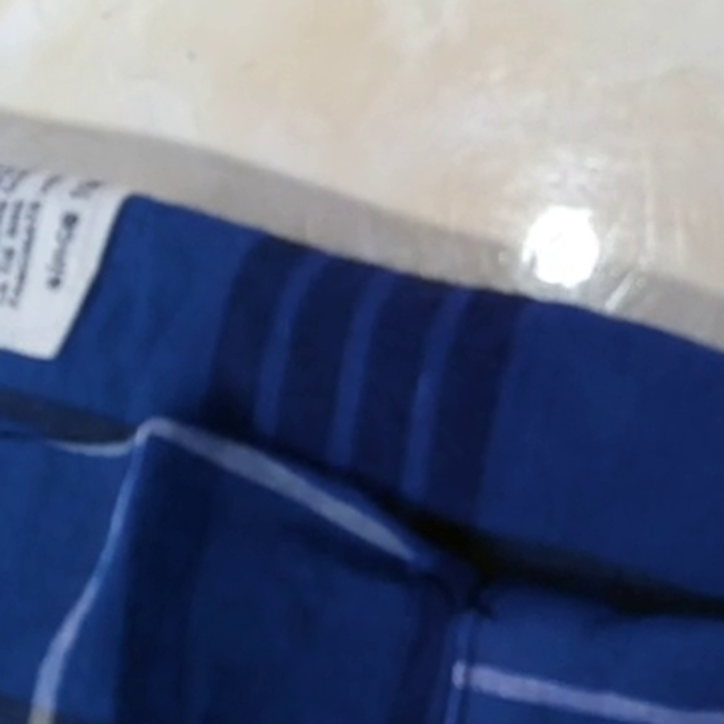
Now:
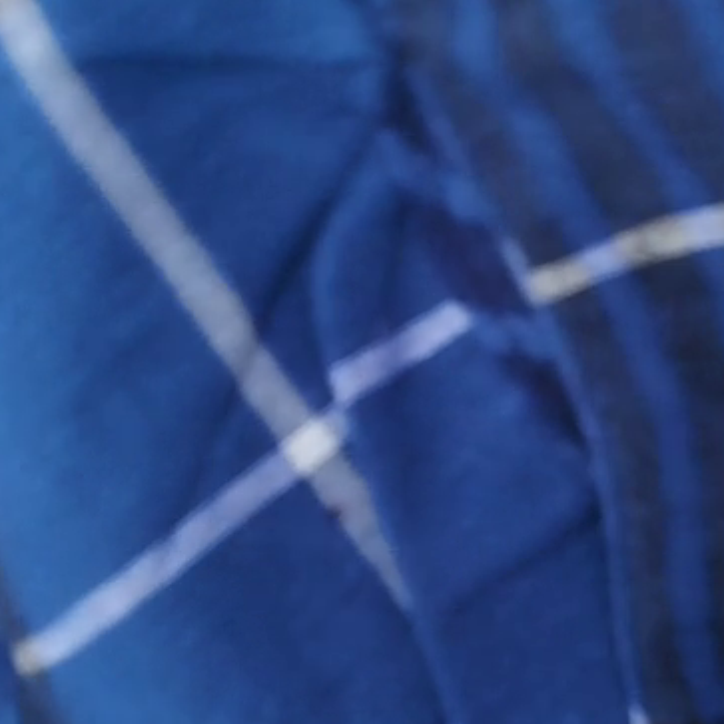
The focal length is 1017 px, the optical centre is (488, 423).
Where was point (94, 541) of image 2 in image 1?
out of view
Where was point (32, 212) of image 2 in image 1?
out of view
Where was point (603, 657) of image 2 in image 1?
out of view
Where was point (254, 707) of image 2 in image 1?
out of view
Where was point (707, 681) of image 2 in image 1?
out of view
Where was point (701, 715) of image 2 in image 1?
out of view
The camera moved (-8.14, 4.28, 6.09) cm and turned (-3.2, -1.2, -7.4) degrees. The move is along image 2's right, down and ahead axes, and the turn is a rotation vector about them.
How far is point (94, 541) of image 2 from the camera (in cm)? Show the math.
In image 1: out of view, so can't triangulate
Estimated depth: about 11.3 cm
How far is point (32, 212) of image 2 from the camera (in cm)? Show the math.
In image 1: out of view, so can't triangulate
Estimated depth: about 11.9 cm
